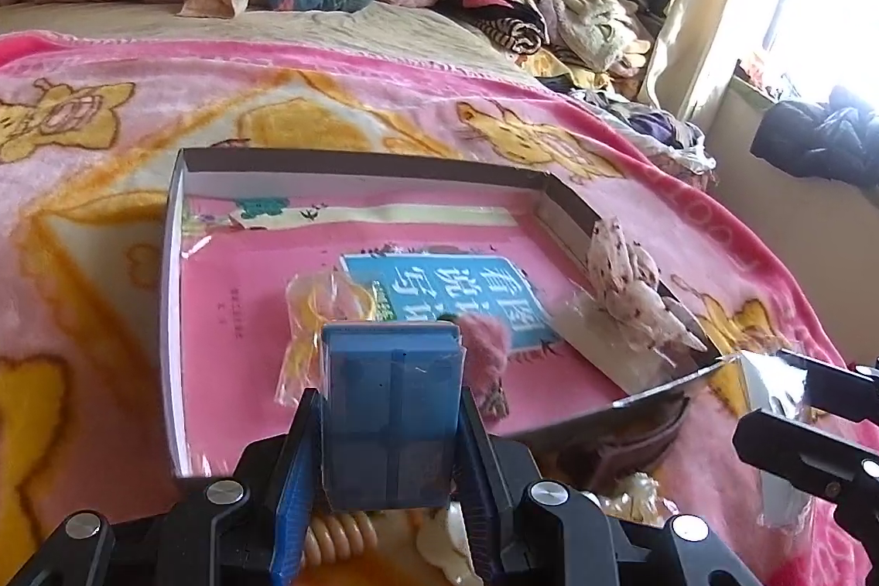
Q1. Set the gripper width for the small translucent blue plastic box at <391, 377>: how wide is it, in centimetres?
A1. That'd be about 2.9cm.

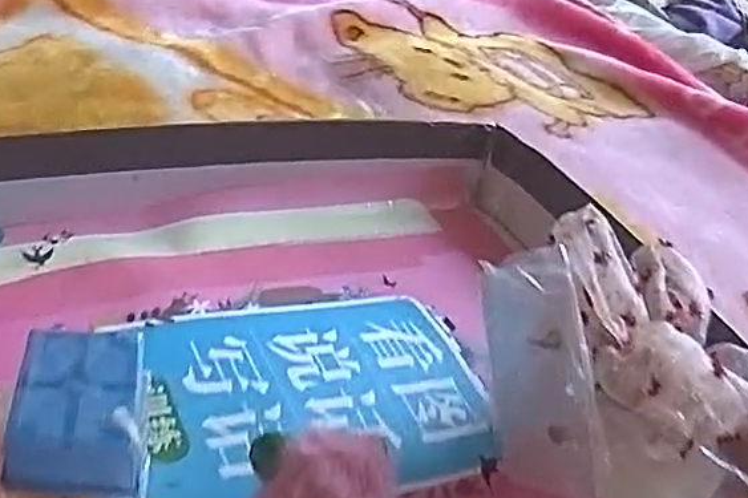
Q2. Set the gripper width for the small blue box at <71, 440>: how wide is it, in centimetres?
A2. That'd be about 3.0cm.

